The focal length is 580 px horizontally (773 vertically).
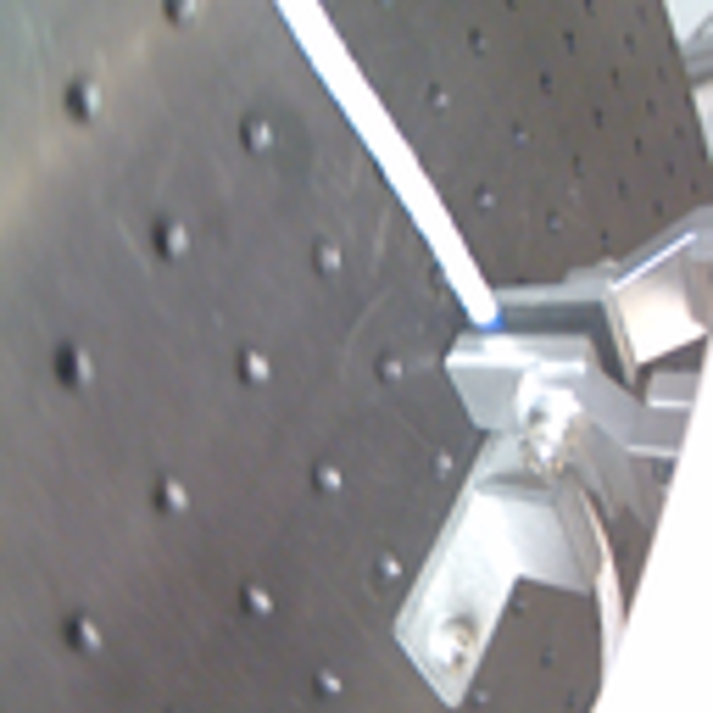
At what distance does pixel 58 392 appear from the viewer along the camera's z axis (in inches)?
3.51

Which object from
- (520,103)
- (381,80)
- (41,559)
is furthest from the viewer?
(520,103)

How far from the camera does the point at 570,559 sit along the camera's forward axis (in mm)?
134

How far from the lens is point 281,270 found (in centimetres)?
11.6

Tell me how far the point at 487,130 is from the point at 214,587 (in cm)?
11.4

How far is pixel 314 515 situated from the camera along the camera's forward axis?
4.72 inches

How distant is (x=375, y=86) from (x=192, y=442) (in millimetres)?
74

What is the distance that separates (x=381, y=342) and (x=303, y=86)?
1.80 inches

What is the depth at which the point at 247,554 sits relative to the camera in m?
0.110

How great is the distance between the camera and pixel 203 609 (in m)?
0.104

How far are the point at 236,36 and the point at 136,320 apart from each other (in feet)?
0.156

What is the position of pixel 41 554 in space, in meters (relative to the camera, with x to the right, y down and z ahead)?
(-0.052, 0.025, 0.087)

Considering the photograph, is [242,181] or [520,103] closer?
[242,181]

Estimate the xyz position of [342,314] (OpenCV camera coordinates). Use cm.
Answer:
(-0.2, -0.7, 12.5)

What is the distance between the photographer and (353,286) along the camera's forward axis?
127 millimetres

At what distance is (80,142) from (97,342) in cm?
2.6

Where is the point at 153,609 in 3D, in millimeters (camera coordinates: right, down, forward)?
(-36, 35, 98)

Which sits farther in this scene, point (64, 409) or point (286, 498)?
point (286, 498)

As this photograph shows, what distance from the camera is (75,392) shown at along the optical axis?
0.299 feet

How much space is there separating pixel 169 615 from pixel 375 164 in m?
0.085

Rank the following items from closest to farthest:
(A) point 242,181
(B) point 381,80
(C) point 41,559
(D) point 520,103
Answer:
(C) point 41,559 < (A) point 242,181 < (B) point 381,80 < (D) point 520,103

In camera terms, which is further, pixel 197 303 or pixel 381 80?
pixel 381 80

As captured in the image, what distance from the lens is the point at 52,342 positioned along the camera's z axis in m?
0.089
